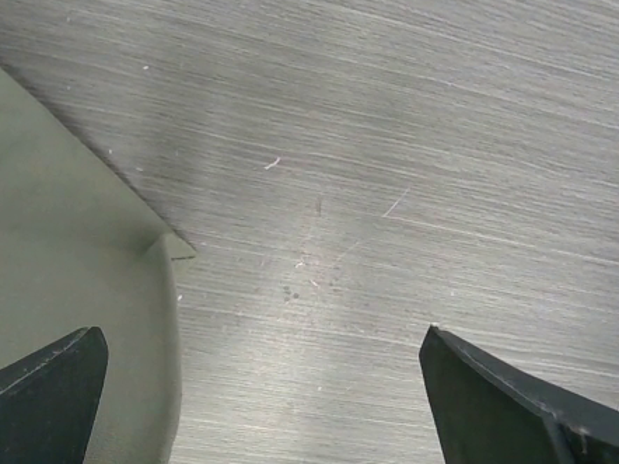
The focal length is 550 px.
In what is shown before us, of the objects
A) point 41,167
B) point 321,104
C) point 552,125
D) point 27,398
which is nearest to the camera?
point 27,398

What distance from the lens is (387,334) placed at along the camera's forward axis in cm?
41.3

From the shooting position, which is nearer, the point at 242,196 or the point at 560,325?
the point at 242,196

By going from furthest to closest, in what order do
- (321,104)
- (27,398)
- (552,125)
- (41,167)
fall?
(552,125) > (321,104) > (41,167) > (27,398)

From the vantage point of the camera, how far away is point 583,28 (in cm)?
40.9

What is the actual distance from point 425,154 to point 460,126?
0.103 ft

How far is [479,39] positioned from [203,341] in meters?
0.28

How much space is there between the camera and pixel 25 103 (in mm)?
335

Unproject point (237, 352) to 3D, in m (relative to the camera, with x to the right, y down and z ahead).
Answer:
(-0.052, 0.087, 0.391)

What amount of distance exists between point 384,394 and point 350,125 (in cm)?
20.2

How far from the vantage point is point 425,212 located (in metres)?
0.41

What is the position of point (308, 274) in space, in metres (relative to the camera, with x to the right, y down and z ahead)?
(-0.001, 0.030, 0.393)

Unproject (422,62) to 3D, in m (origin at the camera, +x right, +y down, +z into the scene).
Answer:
(0.076, -0.114, 0.389)

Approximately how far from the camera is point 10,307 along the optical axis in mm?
350

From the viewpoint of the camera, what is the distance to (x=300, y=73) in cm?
37.3

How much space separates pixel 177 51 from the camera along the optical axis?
0.35 m

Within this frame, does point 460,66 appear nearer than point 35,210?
No

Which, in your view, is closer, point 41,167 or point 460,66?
point 41,167

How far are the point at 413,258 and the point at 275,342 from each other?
118 millimetres

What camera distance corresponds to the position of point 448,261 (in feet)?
1.36

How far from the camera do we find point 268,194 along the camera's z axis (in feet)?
1.25

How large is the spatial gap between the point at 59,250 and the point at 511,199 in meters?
0.32

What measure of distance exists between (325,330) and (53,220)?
0.20m
